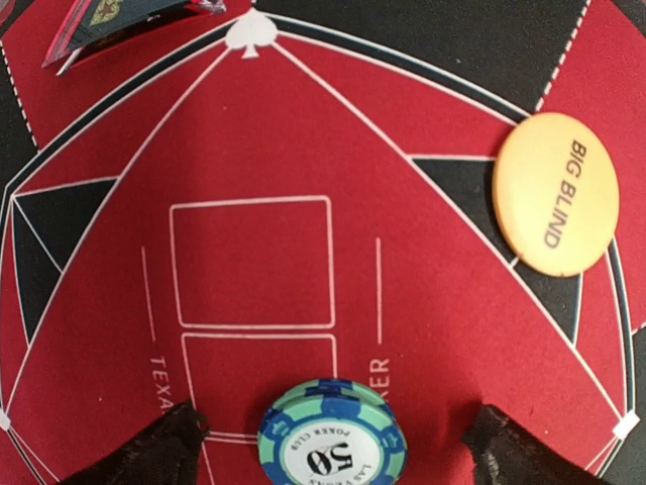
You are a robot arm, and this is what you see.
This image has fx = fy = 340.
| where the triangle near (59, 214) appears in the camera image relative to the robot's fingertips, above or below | Above. |
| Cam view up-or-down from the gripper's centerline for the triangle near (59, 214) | Up. |
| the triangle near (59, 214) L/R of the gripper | Left. |
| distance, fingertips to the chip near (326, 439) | 0.014 metres. |
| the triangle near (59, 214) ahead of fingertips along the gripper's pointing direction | 0.023 metres. |
